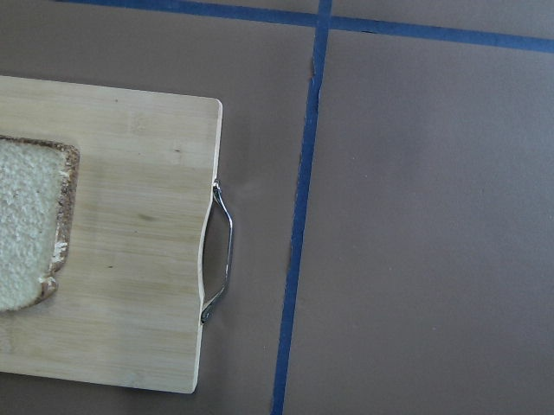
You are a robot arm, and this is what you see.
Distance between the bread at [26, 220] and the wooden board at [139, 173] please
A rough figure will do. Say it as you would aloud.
ten centimetres
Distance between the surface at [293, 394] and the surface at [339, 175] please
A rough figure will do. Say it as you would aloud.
nineteen centimetres
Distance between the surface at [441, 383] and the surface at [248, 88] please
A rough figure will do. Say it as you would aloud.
thirty centimetres
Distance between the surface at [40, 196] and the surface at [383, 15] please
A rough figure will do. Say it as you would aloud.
thirty-one centimetres
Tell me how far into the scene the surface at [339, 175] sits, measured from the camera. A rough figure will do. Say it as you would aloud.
thirty-three centimetres
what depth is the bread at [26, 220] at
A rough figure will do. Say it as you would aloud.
thirty-two centimetres
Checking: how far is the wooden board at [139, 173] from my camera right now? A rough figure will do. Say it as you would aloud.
thirty-two centimetres
